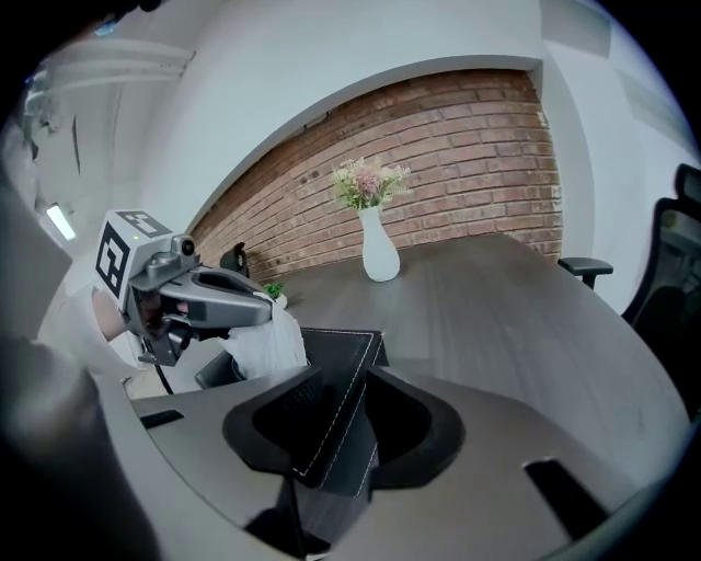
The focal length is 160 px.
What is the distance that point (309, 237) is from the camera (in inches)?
33.41

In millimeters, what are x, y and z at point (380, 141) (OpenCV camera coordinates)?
(129, -569, 539)

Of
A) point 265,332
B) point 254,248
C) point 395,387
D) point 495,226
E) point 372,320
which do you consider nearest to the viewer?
point 395,387

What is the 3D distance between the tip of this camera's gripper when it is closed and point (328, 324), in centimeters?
26.5

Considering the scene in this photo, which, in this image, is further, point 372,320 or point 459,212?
point 459,212

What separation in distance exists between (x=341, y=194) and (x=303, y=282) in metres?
0.43

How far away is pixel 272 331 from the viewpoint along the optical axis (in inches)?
5.60

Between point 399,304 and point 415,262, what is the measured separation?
234 millimetres

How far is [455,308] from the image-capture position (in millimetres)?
275

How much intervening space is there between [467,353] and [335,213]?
0.73 meters

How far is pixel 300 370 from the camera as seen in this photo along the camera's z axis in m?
0.10

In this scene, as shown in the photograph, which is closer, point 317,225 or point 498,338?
point 498,338

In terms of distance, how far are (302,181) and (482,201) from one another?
31.44 inches

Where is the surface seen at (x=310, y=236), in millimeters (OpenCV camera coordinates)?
(-201, -251, 844)

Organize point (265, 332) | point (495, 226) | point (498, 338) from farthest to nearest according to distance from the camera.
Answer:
point (495, 226), point (498, 338), point (265, 332)

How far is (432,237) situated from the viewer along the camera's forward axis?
2.124 ft

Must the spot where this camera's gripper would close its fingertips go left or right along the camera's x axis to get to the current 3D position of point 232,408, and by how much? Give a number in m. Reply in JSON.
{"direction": "left", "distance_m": 0.037}

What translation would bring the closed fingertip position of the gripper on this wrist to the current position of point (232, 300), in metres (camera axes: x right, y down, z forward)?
(-0.092, -0.038, 0.018)

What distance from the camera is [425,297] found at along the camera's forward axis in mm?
339

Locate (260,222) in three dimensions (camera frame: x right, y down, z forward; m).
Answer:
(-0.543, -0.374, 0.916)

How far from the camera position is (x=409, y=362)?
0.22 m

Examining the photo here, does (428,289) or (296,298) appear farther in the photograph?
(296,298)

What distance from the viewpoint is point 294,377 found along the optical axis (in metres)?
0.09

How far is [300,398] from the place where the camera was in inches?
3.14

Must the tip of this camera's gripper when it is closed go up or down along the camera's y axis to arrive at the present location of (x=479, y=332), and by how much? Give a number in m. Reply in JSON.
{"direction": "down", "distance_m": 0.022}

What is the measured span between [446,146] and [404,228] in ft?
1.23

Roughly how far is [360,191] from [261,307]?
32.2 centimetres
